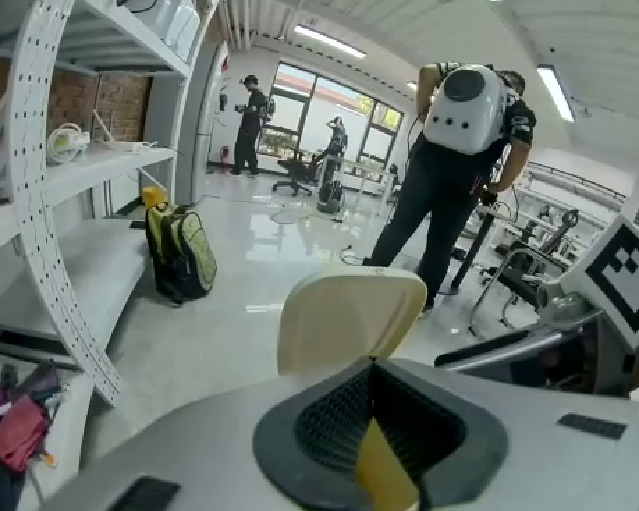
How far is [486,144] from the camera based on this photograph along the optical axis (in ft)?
2.172

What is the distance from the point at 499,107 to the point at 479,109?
11.8 centimetres

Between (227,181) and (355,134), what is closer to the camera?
(227,181)

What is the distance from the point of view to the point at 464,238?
366.1 centimetres

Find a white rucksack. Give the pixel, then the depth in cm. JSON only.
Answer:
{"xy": [467, 117], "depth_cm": 64.5}

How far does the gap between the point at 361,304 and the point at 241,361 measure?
28.01 inches

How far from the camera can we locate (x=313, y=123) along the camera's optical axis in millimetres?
4494

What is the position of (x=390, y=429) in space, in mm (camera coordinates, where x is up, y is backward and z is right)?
(-83, -78, 29)

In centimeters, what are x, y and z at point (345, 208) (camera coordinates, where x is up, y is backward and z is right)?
(74.2, -322.4, 39.7)

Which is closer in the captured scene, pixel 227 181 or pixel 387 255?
pixel 387 255

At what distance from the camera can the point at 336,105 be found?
14.291 ft

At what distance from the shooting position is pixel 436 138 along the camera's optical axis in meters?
0.774

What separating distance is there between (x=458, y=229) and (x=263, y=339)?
3.687ft

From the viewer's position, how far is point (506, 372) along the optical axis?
3.29 inches

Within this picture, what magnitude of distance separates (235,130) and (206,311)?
4310 millimetres

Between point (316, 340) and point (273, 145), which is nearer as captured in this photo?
point (316, 340)

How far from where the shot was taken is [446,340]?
1003mm

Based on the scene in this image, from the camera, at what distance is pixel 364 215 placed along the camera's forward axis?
3106 mm
